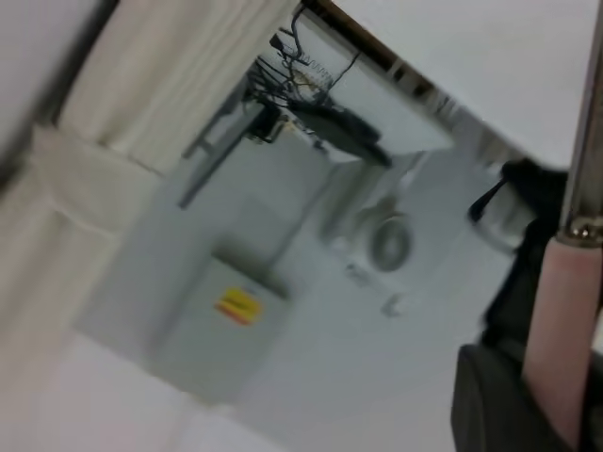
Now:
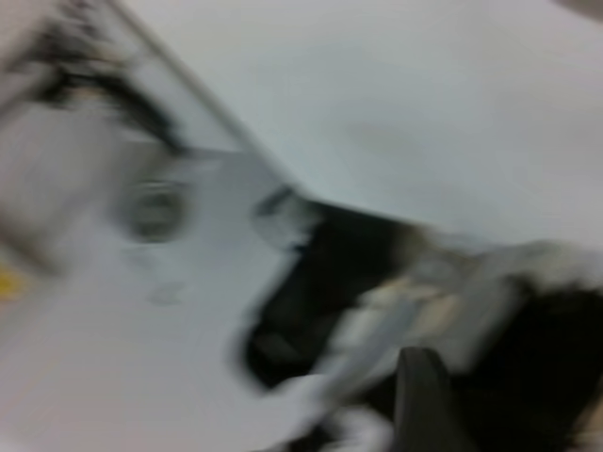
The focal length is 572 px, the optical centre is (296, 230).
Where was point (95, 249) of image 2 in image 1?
[313, 273]
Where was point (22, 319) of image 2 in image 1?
[256, 342]
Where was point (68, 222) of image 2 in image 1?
[288, 251]
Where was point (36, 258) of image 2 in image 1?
[264, 286]
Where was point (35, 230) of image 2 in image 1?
[261, 260]
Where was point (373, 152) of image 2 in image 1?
out of view
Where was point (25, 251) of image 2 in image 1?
[255, 280]
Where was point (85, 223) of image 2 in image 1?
[302, 250]
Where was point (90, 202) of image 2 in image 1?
[306, 231]
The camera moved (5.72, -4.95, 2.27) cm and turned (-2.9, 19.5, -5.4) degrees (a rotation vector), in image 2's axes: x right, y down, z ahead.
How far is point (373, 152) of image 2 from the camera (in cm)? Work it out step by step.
In image 1: out of view, so can't triangulate
Depth ≈ 59.1 cm
